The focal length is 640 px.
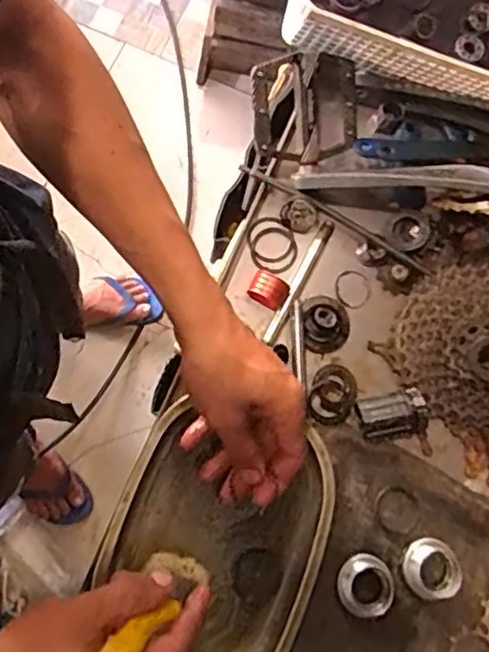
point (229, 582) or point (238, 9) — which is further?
point (238, 9)

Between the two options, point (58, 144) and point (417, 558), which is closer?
point (58, 144)

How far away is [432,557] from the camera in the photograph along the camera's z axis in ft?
1.821

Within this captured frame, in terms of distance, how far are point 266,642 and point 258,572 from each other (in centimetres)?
4.7

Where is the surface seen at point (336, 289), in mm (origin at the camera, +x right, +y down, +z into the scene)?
(81, -35, 584)

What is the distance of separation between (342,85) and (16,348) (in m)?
0.355

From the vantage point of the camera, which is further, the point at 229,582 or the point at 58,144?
the point at 229,582

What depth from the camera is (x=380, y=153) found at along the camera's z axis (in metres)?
0.567

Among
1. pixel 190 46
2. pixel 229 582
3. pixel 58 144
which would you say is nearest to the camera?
pixel 58 144

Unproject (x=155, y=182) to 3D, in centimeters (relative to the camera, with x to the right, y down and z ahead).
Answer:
(-6.1, -9.9, 42.8)

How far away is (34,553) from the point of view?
126.6 cm

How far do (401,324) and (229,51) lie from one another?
1.092 m

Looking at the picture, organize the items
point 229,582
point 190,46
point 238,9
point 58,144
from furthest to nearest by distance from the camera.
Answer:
point 190,46, point 238,9, point 229,582, point 58,144

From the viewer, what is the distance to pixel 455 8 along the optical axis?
0.602 m

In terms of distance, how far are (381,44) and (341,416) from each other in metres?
0.314

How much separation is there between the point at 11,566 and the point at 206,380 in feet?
3.232

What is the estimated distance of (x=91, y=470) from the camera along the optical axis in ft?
4.338

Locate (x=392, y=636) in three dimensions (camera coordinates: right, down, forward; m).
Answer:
(0.112, 0.234, 0.550)

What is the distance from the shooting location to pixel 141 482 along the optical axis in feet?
1.756

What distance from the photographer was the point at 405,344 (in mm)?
565

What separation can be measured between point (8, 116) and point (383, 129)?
351 mm

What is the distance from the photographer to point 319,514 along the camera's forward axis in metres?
0.545

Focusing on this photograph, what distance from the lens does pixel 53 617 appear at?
411mm
